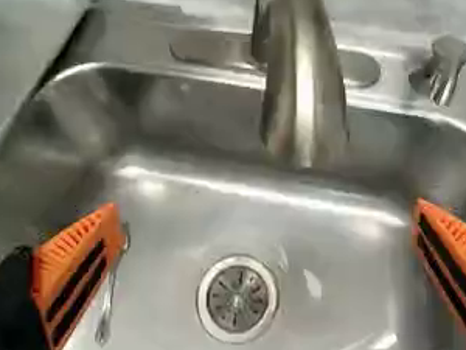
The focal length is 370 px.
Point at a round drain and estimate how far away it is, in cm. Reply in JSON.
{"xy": [238, 290], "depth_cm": 52.1}
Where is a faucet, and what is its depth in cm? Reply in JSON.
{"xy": [303, 119], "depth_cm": 20.1}
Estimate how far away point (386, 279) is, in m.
0.519
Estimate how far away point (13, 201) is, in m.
0.425
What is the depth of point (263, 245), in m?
0.550
